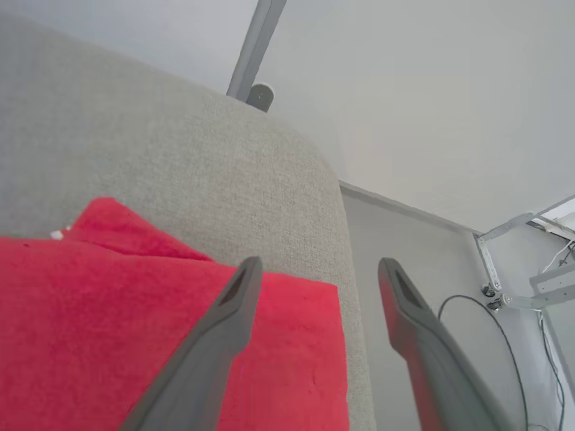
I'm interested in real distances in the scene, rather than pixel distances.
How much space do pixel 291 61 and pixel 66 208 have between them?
0.45 m

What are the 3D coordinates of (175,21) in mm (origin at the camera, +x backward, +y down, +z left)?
(-411, -261, 150)

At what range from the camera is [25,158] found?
0.668 ft

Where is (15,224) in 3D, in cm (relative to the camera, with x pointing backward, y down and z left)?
(-18.3, 0.5, 15.7)

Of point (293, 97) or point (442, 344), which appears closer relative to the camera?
point (442, 344)

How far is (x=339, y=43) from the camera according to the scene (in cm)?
50.6

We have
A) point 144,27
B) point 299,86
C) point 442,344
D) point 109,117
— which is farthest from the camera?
point 299,86

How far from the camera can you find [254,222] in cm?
27.4

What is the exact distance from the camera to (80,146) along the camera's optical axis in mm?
228

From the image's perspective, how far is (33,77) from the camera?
240 millimetres

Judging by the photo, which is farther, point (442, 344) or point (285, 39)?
point (285, 39)

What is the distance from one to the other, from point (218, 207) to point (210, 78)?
31.6cm

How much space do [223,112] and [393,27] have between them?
1.168 feet

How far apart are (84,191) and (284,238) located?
0.15 meters

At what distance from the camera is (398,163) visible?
28.86 inches

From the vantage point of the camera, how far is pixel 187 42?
0.43 meters

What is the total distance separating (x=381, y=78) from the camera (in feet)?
1.83
